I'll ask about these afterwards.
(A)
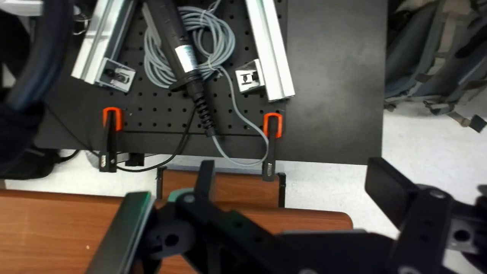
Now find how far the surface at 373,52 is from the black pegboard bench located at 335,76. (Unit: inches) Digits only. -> 2.8
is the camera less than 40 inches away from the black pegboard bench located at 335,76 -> yes
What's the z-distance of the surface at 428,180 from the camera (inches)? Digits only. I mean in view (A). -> 45.2
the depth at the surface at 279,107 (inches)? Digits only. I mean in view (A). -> 18.4
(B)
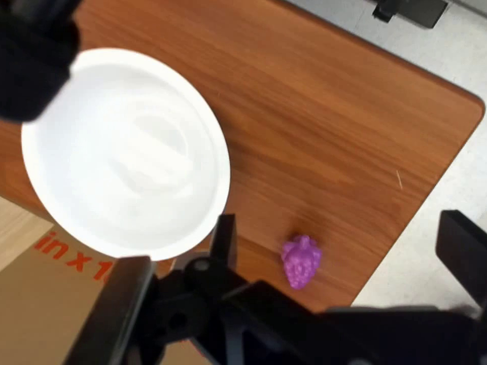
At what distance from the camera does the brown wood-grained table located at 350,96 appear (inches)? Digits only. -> 14.2
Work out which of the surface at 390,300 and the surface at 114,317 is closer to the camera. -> surface at 114,317
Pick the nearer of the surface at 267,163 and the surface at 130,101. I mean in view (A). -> surface at 267,163
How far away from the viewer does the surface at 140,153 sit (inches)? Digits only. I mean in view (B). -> 16.8
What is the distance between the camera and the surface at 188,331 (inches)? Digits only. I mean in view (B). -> 4.6
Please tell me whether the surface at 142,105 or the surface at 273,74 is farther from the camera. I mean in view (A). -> surface at 142,105
